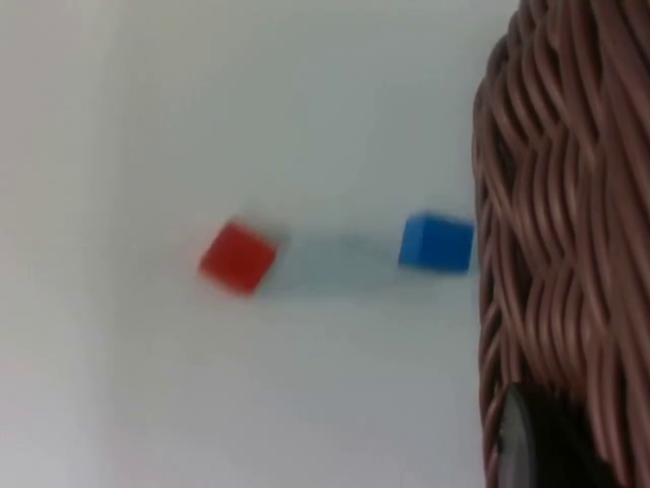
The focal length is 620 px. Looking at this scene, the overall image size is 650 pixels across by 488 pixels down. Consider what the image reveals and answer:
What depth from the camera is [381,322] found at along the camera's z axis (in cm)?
34.1

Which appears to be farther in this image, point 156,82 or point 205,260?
point 156,82

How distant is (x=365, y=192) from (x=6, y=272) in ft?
0.605

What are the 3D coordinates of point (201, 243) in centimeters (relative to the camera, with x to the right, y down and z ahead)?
(-6.5, -0.6, 32.0)

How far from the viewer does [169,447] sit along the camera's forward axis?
0.302 metres

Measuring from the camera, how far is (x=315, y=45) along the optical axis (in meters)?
0.352

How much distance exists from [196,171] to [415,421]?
177 mm

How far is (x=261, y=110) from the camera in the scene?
338mm

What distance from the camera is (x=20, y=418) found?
0.286 m

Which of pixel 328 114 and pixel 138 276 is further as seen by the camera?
pixel 328 114

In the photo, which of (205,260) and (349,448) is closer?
(205,260)

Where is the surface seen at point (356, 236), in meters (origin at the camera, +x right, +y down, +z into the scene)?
(0.015, -0.011, 0.343)

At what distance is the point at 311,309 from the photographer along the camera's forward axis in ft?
1.085

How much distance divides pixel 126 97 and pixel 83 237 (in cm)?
7.5

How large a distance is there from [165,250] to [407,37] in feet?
0.616

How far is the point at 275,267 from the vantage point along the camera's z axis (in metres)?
0.328

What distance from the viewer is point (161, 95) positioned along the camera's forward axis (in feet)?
1.066

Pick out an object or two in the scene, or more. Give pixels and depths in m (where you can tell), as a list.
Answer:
- blue block (436, 241): 0.323 m
- woven basket wall (559, 254)
- red block (237, 256): 0.294 m
